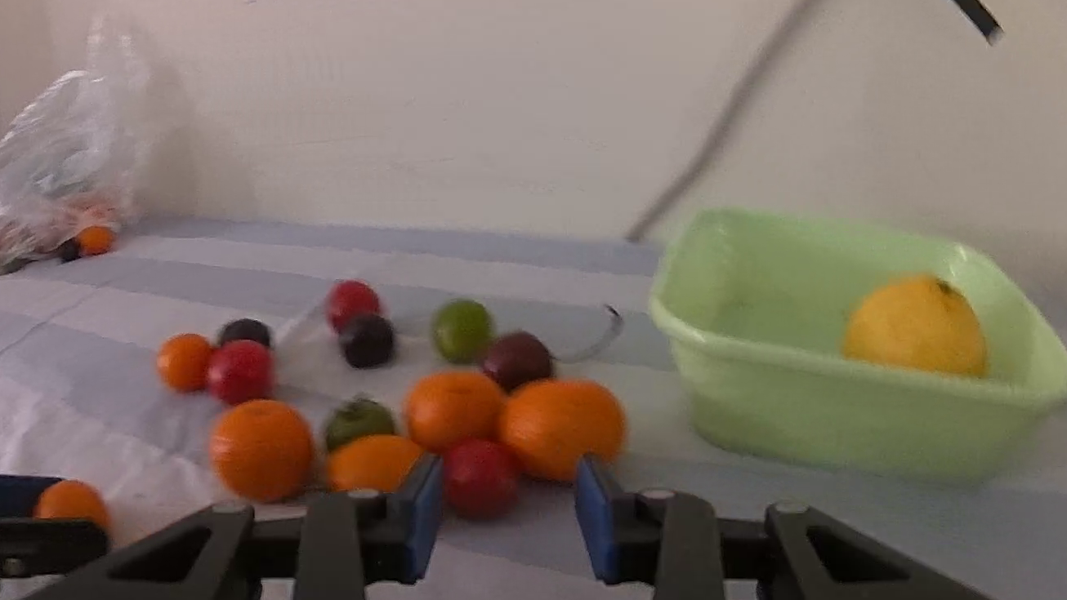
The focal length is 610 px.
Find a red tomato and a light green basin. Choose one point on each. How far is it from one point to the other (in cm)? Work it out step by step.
Red tomato: at (482, 478), depth: about 18.5 cm
Light green basin: at (850, 437), depth: about 18.3 cm
Gap across the image: about 12.5 cm
Depth gap = 18.5 - 18.3 = 0.2 cm
Straight-line distance = sqrt(gap across the image^2 + depth gap^2) = sqrt(12.5^2 + 0.2^2) = 12.5 cm
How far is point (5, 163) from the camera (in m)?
0.419
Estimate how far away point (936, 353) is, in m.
0.178
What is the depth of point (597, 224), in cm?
45.4
